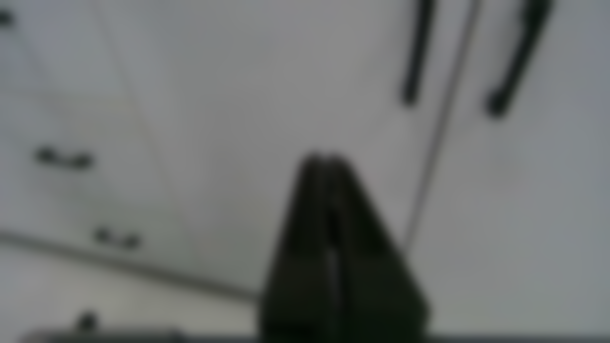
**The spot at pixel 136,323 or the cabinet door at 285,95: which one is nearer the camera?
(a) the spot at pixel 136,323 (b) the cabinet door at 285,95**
b

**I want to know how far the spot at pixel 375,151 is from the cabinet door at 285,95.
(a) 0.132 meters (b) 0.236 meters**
a

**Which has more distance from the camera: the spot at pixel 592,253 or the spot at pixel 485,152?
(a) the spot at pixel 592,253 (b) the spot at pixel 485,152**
a

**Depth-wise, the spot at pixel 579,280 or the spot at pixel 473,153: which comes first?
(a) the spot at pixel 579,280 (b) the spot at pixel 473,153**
b

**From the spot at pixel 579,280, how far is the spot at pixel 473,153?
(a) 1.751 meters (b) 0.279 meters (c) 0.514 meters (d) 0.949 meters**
b

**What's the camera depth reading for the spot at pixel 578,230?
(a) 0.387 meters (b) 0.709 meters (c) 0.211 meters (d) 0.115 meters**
a

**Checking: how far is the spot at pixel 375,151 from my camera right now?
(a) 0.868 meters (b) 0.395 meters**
b

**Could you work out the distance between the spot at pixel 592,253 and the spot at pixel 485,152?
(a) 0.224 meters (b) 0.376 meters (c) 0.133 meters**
a

